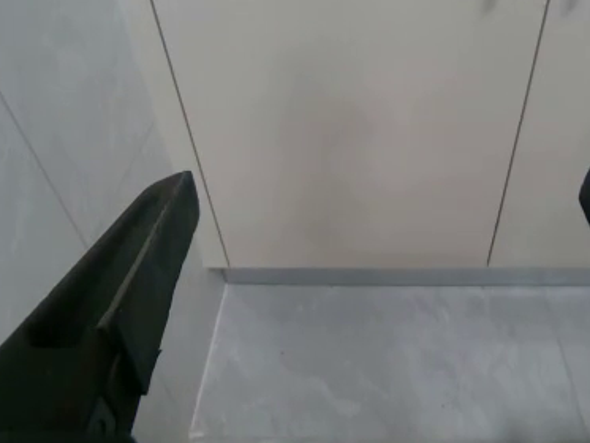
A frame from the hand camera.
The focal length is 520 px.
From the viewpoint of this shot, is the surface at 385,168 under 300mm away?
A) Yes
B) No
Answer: B
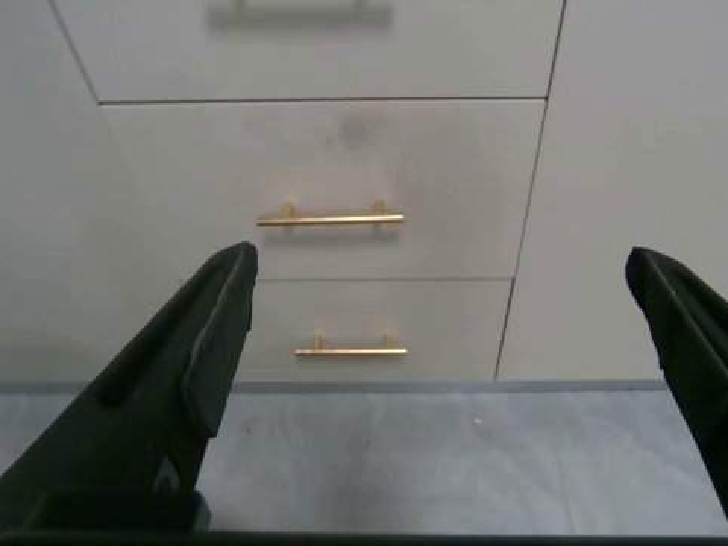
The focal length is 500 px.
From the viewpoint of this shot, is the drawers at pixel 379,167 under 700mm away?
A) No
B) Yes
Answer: B
